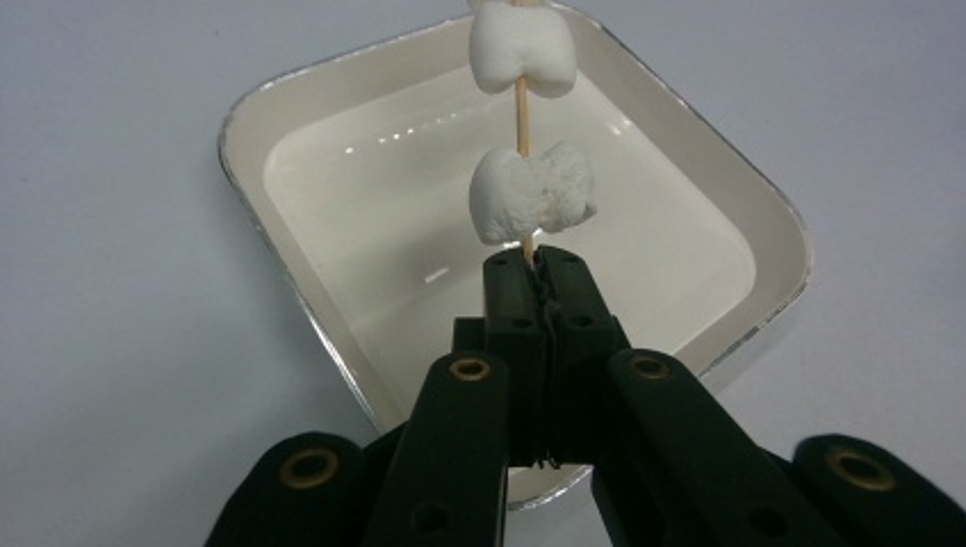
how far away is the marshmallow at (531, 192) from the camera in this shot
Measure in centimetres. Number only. 8.7
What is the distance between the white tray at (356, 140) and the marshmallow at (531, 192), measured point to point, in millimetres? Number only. 106
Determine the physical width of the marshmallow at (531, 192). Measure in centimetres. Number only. 1.3
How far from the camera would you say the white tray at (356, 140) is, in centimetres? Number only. 17.3
